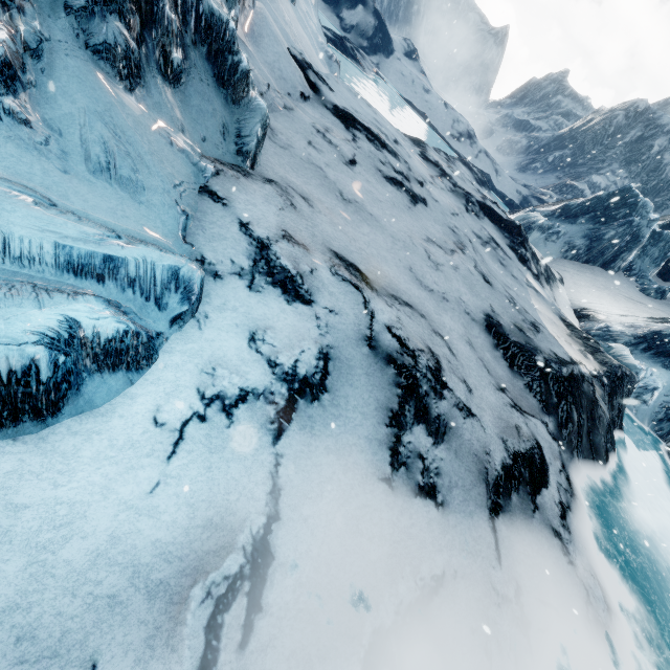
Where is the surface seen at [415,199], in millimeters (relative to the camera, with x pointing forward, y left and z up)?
(12164, -2908, 4923)

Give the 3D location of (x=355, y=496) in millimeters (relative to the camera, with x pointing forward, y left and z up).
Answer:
(3766, -229, -1818)

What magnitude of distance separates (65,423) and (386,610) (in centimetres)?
334

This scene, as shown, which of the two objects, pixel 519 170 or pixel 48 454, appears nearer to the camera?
pixel 48 454

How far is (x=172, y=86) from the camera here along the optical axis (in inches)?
187

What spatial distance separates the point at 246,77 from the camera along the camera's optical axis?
570 cm

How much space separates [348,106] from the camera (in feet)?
42.8

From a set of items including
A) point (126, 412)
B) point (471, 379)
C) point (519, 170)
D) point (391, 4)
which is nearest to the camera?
point (126, 412)

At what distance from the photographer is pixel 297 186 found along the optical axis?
700 centimetres

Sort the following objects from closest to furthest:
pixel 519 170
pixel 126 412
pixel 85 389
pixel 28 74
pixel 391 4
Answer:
1. pixel 85 389
2. pixel 126 412
3. pixel 28 74
4. pixel 519 170
5. pixel 391 4

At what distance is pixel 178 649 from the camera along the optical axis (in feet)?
7.18

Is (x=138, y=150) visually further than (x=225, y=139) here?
No

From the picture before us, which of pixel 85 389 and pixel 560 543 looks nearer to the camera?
pixel 85 389

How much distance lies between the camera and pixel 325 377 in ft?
14.0

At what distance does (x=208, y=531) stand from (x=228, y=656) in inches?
31.8

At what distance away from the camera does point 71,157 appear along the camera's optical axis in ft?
10.5

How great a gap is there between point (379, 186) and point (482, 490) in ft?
28.8

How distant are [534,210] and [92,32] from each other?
32390 mm

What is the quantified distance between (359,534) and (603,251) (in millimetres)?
31105

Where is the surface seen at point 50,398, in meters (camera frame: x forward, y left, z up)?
(2.28, 1.93, -0.43)

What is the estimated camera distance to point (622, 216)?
26.2 m

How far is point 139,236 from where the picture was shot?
3.49 metres

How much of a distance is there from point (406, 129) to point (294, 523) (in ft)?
101
